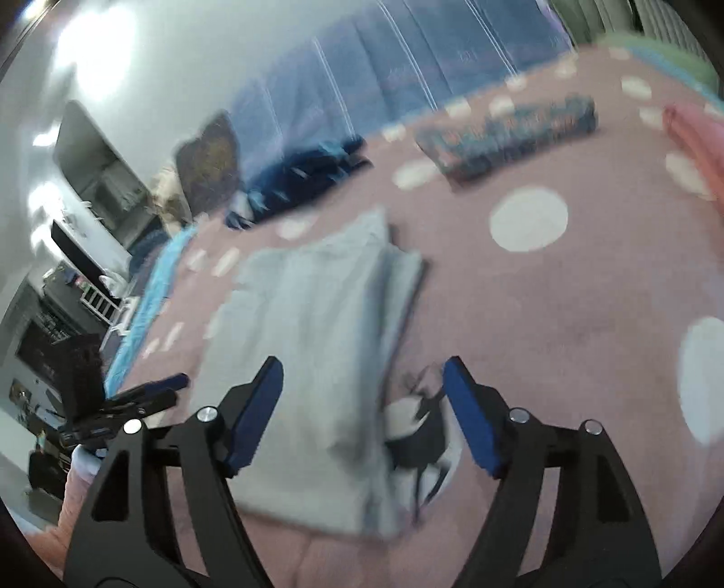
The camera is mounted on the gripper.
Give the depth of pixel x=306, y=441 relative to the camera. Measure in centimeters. Around 17.0 centimeters.
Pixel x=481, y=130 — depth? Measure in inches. Roughly 10.5 inches from the viewpoint.
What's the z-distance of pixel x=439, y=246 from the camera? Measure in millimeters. 224 millimeters from the camera.
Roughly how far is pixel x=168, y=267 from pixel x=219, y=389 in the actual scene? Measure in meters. My estimate is 0.759 meters.
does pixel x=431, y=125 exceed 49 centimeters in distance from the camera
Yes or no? yes
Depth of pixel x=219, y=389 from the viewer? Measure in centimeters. It's 24.9 centimeters away.
